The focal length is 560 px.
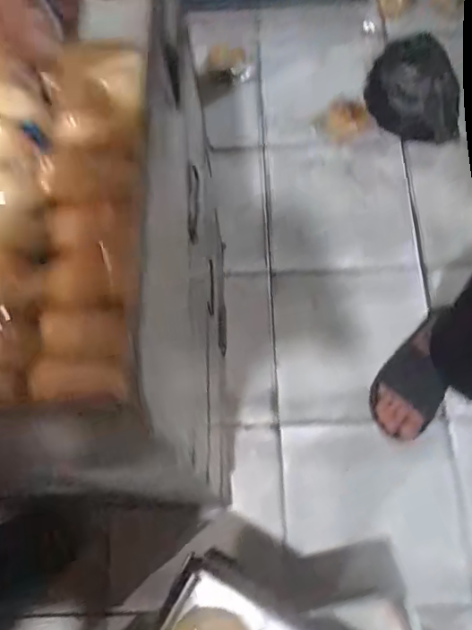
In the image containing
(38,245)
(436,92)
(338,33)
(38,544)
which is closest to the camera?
(38,245)

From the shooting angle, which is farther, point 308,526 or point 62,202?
point 308,526

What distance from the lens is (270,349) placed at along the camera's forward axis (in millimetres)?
1064

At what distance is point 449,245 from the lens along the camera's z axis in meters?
1.11

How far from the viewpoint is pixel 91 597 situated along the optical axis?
3.114ft

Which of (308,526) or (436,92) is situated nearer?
(308,526)

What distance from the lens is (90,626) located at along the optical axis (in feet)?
3.08

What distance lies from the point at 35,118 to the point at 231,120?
2.896ft

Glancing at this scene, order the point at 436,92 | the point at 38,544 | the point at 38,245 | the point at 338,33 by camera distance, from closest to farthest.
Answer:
1. the point at 38,245
2. the point at 38,544
3. the point at 436,92
4. the point at 338,33

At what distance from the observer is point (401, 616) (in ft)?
2.24

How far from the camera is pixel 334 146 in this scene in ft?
3.99

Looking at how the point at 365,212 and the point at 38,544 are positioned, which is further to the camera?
the point at 365,212

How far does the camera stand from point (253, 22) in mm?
1260

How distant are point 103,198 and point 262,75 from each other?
100.3 cm

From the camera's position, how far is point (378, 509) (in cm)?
97.8

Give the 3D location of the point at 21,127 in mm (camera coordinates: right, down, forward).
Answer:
(-166, -145, 432)

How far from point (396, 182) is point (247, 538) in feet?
2.52

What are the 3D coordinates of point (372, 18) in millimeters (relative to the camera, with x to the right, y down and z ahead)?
(318, -693, 1315)

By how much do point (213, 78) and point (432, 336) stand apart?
0.76 metres

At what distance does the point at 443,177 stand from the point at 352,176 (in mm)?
185

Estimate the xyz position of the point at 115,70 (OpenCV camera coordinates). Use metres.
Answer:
(-0.100, -0.204, 0.466)

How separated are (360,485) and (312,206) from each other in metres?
0.58

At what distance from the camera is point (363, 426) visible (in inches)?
40.26
